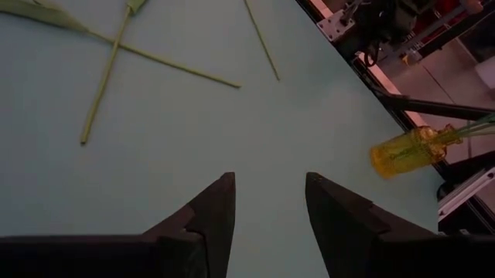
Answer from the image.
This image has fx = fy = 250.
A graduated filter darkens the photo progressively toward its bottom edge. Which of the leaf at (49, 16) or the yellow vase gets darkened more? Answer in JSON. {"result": "the yellow vase"}
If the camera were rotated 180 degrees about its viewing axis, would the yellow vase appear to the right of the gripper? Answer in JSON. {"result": "no"}
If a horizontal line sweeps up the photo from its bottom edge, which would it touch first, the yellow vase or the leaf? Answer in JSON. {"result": "the yellow vase"}
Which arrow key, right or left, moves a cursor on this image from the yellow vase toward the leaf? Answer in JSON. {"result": "left"}
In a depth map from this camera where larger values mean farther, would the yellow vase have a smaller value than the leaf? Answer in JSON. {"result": "no"}
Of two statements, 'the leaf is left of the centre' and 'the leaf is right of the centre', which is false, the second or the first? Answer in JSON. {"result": "the second"}
